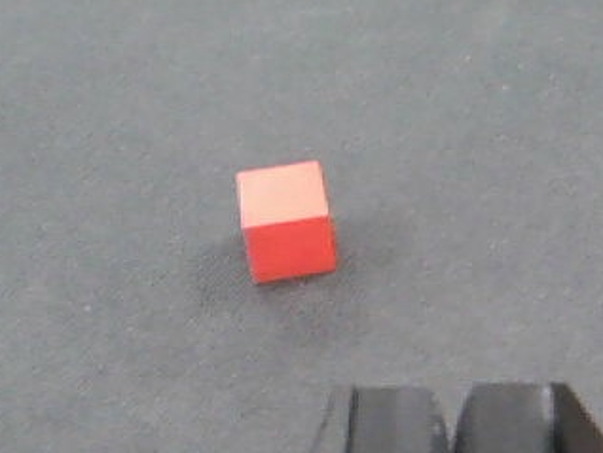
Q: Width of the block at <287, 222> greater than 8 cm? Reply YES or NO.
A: NO
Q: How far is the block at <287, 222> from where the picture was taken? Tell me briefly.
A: The block at <287, 222> is at a depth of 0.379 m.
